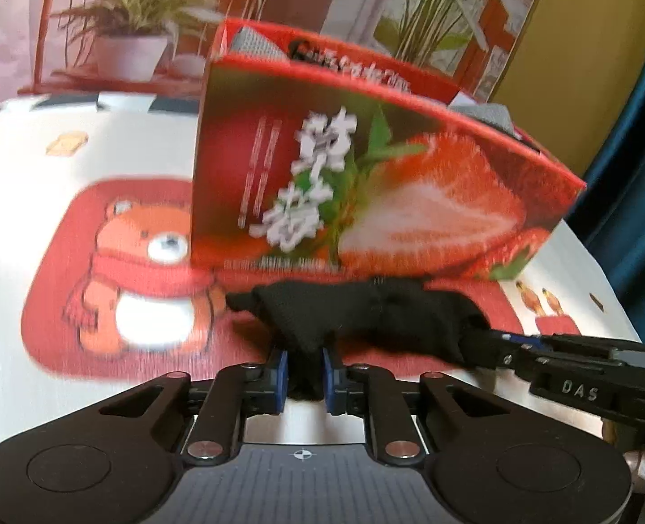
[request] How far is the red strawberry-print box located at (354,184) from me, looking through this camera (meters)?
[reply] ~0.178 m
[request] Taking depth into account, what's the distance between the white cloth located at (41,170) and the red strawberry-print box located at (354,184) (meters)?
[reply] ~0.275 m
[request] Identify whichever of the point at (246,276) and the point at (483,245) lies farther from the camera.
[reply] the point at (483,245)
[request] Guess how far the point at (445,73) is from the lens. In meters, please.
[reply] ~0.573 m
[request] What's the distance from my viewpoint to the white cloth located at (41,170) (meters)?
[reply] ~0.214 m
